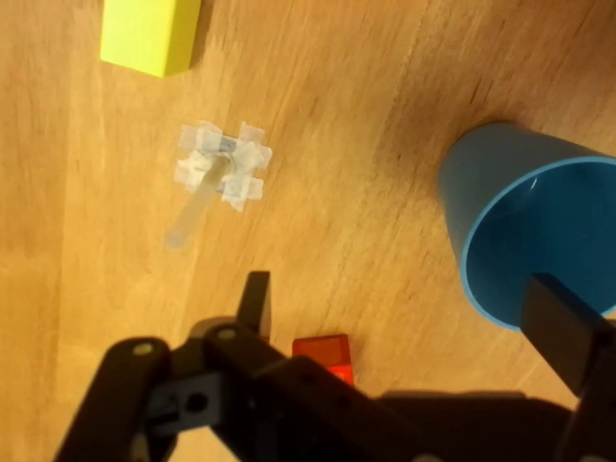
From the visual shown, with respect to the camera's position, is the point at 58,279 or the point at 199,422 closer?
the point at 199,422

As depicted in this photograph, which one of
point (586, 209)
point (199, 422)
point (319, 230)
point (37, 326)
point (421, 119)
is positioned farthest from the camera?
point (37, 326)

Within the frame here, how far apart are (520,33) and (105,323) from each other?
286 millimetres

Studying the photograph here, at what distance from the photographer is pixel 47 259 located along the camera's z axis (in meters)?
0.28

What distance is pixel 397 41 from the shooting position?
222 millimetres

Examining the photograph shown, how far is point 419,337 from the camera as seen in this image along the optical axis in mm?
307

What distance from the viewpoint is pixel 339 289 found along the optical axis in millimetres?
289

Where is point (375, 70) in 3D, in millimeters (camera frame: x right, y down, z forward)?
(32, -77, 228)

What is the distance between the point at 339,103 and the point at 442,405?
173 mm

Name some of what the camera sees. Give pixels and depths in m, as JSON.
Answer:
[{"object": "blue cup", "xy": [474, 170], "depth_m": 0.199}, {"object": "red block", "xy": [323, 350], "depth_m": 0.295}]

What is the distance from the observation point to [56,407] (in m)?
0.34

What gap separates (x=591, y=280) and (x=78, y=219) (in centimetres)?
26.1

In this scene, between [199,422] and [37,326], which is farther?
[37,326]

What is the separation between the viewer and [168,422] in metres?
0.11

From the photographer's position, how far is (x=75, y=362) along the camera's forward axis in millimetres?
318

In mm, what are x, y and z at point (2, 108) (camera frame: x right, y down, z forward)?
(-153, -62, 236)

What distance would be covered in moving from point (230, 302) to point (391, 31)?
0.589 feet

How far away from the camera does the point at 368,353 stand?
314 millimetres
